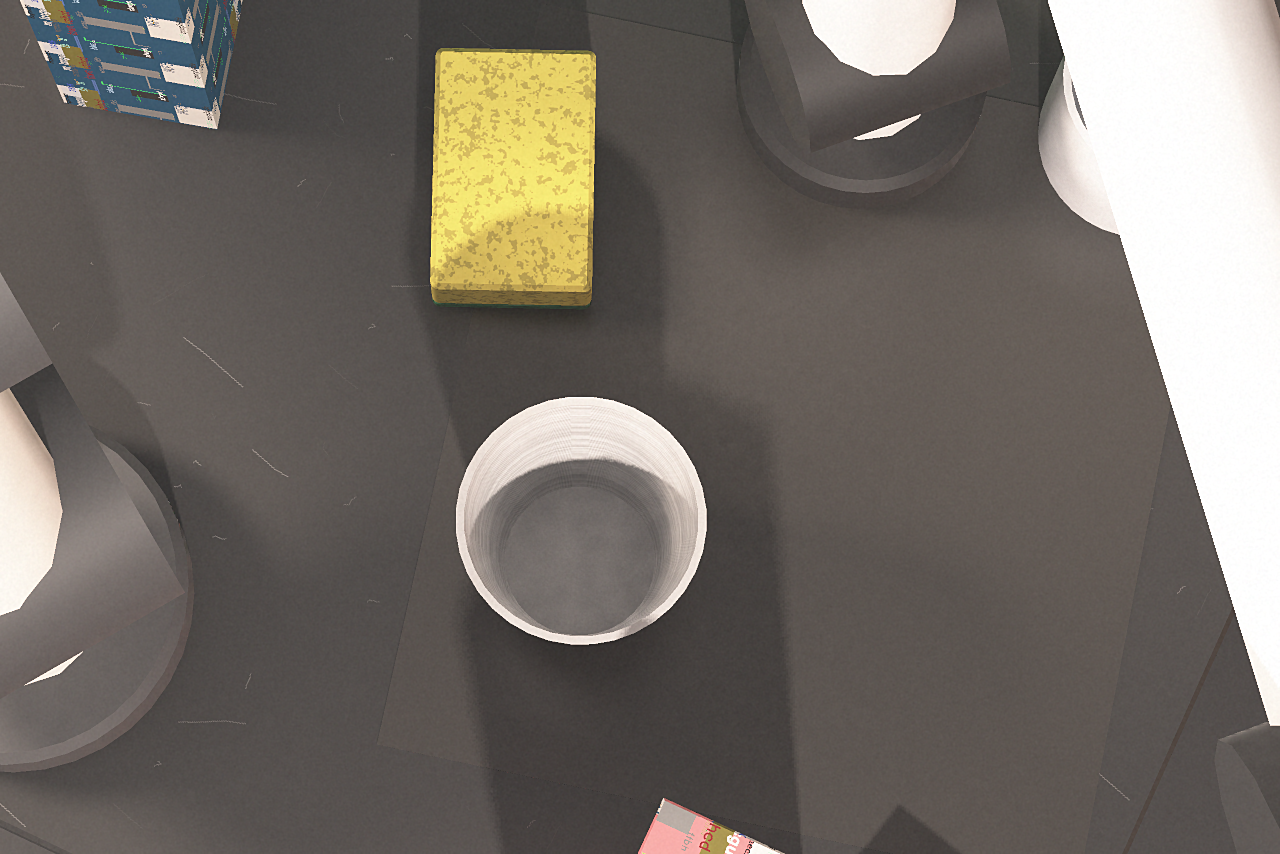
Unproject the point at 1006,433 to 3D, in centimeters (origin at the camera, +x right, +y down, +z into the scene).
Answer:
(14.1, 0.3, 171.8)

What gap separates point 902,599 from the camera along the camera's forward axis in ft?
5.60

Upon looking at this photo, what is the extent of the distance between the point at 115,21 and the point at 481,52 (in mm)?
168

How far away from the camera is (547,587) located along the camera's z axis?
1.70 metres

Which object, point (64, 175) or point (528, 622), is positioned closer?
point (528, 622)

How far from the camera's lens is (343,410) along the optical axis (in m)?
1.72

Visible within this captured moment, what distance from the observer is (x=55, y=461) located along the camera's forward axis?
1532 mm

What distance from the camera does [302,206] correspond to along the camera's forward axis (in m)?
1.73

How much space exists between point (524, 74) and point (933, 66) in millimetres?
172

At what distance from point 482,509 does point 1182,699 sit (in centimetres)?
28.2

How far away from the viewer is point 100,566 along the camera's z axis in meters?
1.54

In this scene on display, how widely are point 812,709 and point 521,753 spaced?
0.368 feet

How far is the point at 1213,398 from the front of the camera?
3.704ft

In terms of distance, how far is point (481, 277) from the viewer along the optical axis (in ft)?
5.54

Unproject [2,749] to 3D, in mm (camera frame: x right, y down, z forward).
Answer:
(-237, 120, 1655)
